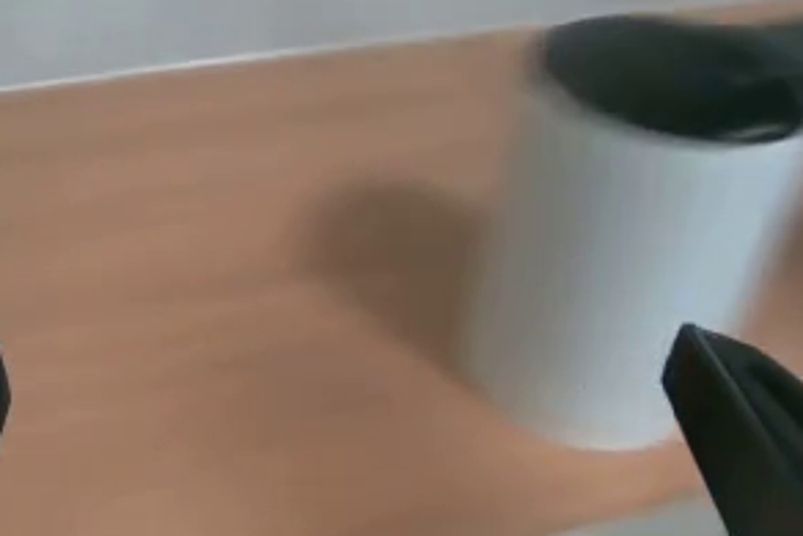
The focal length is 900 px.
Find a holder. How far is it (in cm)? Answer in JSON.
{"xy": [639, 251], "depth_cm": 42.7}
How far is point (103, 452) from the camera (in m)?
0.523
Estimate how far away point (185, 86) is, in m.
0.862
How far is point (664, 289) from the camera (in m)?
0.438
